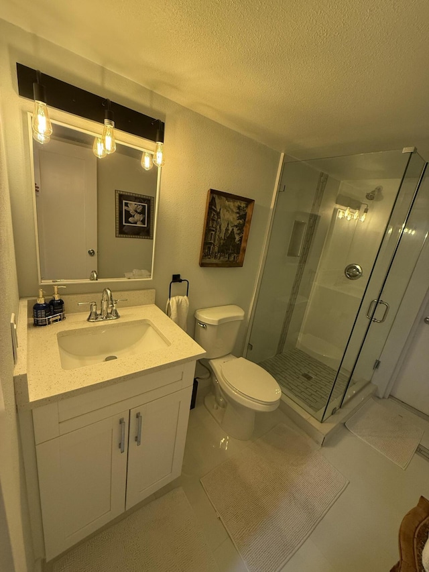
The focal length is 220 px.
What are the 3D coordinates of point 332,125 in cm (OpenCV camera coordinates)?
(70, -95, 131)

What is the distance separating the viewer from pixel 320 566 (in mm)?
1072

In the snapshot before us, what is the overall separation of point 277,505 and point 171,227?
70.4 inches

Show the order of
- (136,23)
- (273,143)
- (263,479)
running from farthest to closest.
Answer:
(273,143), (263,479), (136,23)

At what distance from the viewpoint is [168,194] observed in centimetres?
141

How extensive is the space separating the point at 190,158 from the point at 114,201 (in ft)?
1.83

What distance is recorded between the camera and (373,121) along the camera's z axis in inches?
47.8

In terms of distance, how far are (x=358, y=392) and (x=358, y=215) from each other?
1.74 metres

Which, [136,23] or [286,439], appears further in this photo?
[286,439]

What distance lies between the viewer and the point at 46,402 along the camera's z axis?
74cm

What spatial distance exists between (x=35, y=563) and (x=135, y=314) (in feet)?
3.57

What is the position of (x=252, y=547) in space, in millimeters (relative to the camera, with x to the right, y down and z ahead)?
(188, 1297, 1109)

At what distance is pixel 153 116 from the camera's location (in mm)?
1249

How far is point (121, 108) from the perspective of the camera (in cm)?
113

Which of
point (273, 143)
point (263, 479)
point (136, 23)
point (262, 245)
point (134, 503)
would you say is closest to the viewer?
point (136, 23)

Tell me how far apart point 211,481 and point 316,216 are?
238 cm

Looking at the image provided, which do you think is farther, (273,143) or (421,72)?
(273,143)

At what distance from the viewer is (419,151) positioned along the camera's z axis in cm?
156

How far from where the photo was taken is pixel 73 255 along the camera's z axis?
3.95 feet

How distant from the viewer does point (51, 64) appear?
0.96 metres

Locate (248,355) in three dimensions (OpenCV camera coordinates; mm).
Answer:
(353, 727, 2332)

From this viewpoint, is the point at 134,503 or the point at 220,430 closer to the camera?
the point at 134,503

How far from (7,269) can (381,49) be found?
1453mm
